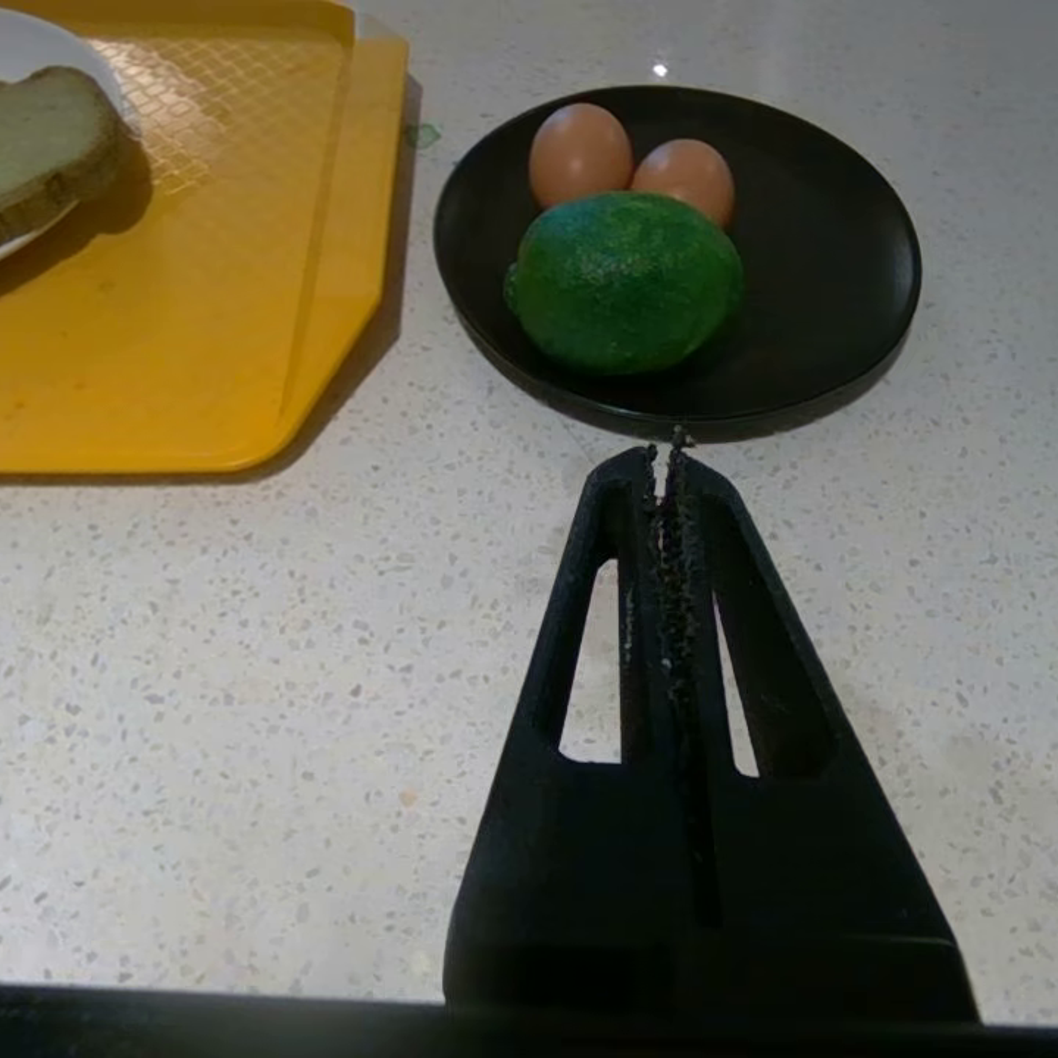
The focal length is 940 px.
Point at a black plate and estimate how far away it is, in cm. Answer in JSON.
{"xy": [826, 240], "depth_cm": 40.6}
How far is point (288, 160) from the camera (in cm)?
43.1
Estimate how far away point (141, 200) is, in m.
0.413
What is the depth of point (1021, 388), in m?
0.382
